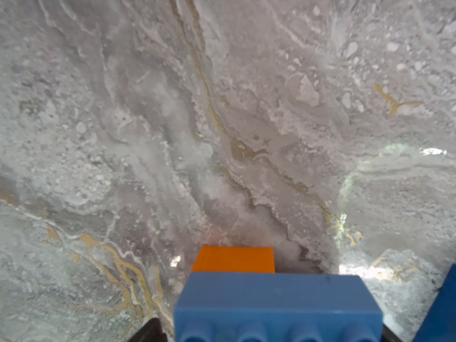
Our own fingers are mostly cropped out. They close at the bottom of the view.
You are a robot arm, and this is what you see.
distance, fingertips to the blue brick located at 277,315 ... 0.025 m
